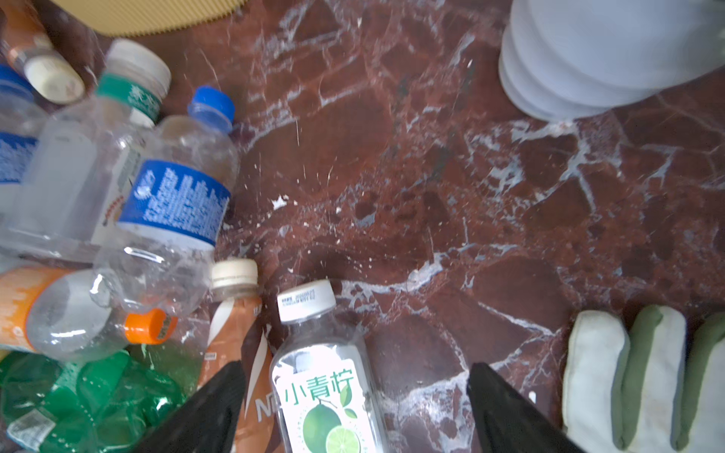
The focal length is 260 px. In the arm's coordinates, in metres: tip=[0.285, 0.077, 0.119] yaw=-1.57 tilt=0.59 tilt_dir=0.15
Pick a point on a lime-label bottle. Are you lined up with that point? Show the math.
Lime-label bottle: at (326, 376)
Spot straight below the gripper: (364, 311)
Offset right in the image: about -0.023 m
Offset up in the image: about -0.031 m
Image right, in the arm's axes = (cos(yaw), sin(yaw)) = (cos(-1.57), sin(-1.57)) = (0.001, -1.000)
Image up, in the arm's axes = (-sin(yaw), cos(yaw)) = (1.000, 0.001)
Move = offset right * image right + offset up * image up = -0.023 * (0.001, -1.000) + (-0.031) * (1.000, 0.001) = (-0.031, 0.023) m
Target = tip + move = (0.285, 0.077) + (-0.031, 0.023) = (0.254, 0.100) m
Length of the move = sqrt((-0.031)^2 + 0.023^2) = 0.039 m
Lined up (within 0.02 m)? 0.039 >= 0.02, so no
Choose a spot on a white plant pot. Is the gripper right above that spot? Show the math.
White plant pot: at (588, 59)
Spot straight below the gripper: (364, 311)
Offset right in the image: about 0.121 m
Offset up in the image: about 0.135 m
Image right, in the arm's axes = (cos(yaw), sin(yaw)) = (cos(-1.57), sin(-1.57)) = (0.001, -1.000)
Image up, in the arm's axes = (-sin(yaw), cos(yaw)) = (1.000, 0.001)
Move = offset right * image right + offset up * image up = 0.121 * (0.001, -1.000) + 0.135 * (1.000, 0.001) = (0.135, -0.121) m
Target = tip + move = (0.285, 0.077) + (0.135, -0.121) = (0.420, -0.044) m
Length of the move = sqrt(0.135^2 + (-0.121)^2) = 0.181 m
Lined up (within 0.02 m)? 0.181 >= 0.02, so no
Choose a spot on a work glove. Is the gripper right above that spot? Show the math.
Work glove: at (628, 373)
Spot straight below the gripper: (364, 311)
Offset right in the image: about 0.181 m
Offset up in the image: about -0.034 m
Image right, in the arm's axes = (cos(yaw), sin(yaw)) = (cos(-1.57), sin(-1.57)) = (0.001, -1.000)
Image up, in the arm's axes = (-sin(yaw), cos(yaw)) = (1.000, 0.001)
Move = offset right * image right + offset up * image up = 0.181 * (0.001, -1.000) + (-0.034) * (1.000, 0.001) = (-0.034, -0.181) m
Target = tip + move = (0.285, 0.077) + (-0.034, -0.181) = (0.251, -0.104) m
Length of the move = sqrt((-0.034)^2 + (-0.181)^2) = 0.184 m
Lined up (within 0.02 m)? 0.184 >= 0.02, so no
